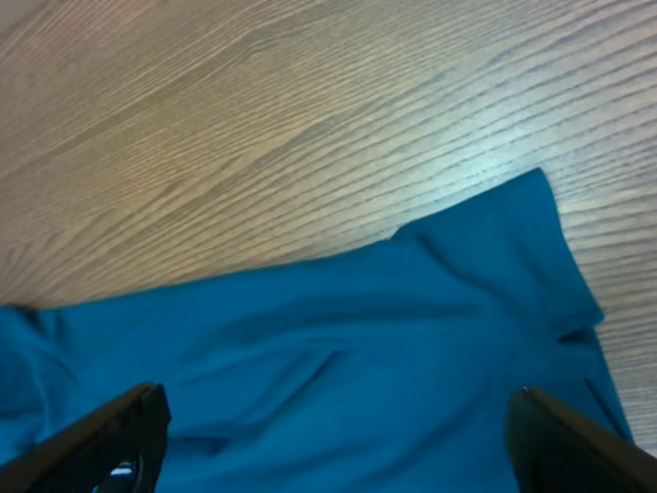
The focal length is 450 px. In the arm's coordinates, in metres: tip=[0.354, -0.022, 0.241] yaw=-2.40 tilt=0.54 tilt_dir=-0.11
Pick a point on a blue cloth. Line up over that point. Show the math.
Blue cloth: pixel (341, 363)
Where the gripper would land: (461, 285)
Error right in the picture: about -0.093 m
Error up in the picture: about -0.068 m
Picture right, in the arm's axes = (cos(yaw), sin(yaw)) = (cos(-2.40), sin(-2.40)) = (-0.737, -0.675)
Picture up, in the arm's axes = (-sin(yaw), cos(yaw)) = (0.675, -0.737)
Move = error right * picture right + error up * picture up = -0.093 * (-0.737, -0.675) + (-0.068) * (0.675, -0.737) = (0.023, 0.113) m
Goal = tip + move = (0.354, -0.022) + (0.023, 0.113) = (0.377, 0.091) m
Length of the move = sqrt(0.023^2 + 0.113^2) = 0.115 m
Already lined up (within 0.02 m)? 0.115 >= 0.02, so no
